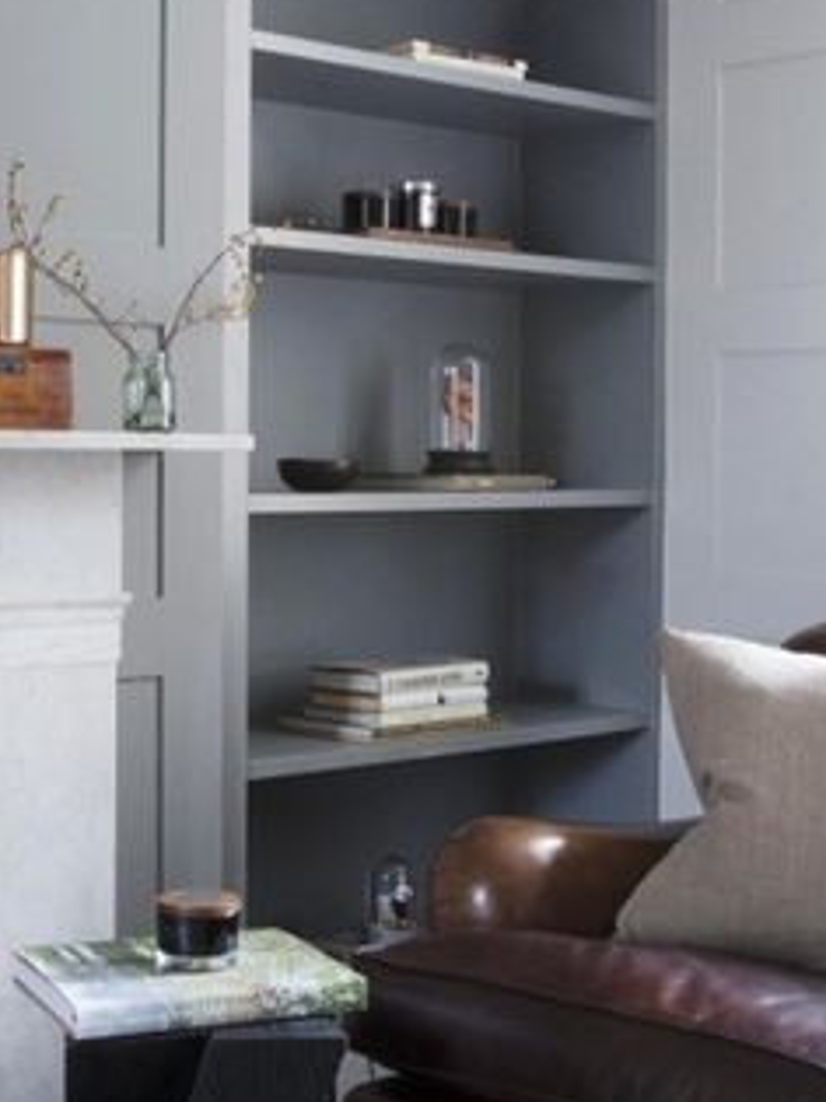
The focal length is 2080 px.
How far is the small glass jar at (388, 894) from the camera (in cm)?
357.4
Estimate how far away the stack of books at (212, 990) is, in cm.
224.0
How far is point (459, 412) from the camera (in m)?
3.805
